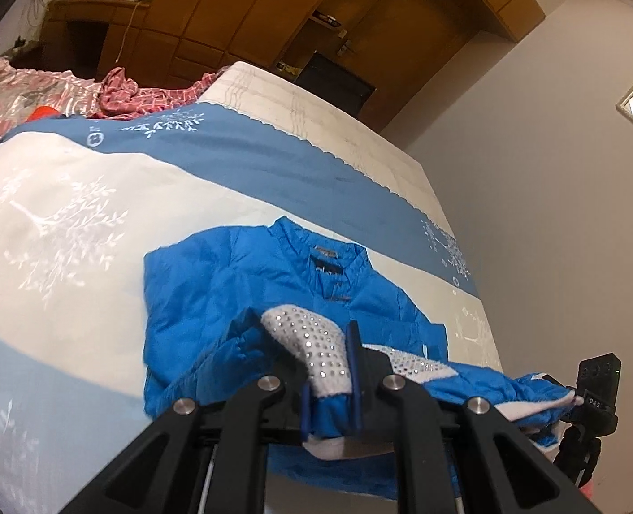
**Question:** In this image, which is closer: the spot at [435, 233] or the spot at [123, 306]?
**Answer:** the spot at [123, 306]

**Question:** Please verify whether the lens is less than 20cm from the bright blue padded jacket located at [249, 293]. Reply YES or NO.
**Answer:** NO

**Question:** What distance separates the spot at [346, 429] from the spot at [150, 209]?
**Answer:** 38.5cm

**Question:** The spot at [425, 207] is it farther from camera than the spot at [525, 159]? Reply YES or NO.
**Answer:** NO

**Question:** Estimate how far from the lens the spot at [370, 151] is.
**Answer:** 93.5cm

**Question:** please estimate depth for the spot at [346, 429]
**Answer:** 7.4cm

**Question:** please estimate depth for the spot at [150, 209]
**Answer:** 34.1cm

